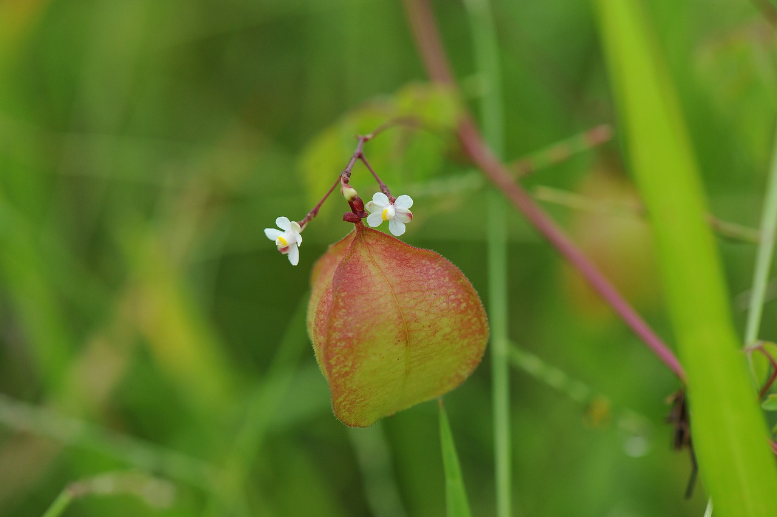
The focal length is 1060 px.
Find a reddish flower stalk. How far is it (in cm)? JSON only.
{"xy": [346, 178], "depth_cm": 16.6}
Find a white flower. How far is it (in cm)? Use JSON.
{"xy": [286, 238], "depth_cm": 17.0}
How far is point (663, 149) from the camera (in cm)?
17.1
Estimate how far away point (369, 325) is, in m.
0.17
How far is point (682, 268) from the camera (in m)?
0.17
